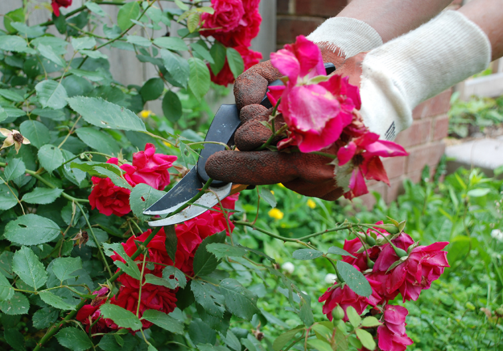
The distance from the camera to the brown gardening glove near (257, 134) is forty-three centimetres.
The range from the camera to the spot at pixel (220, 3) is sixty-eight centimetres.
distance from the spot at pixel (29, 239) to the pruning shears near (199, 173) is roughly sixteen centimetres
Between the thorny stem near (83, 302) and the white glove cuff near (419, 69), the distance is thirty-six centimetres.
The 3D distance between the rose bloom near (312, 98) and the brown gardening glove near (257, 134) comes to nine centimetres.
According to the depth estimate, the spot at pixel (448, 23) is forty-nine centimetres from the camera.
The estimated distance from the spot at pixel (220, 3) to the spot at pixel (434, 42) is thirty centimetres.
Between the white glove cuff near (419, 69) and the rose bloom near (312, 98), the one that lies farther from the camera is the white glove cuff.
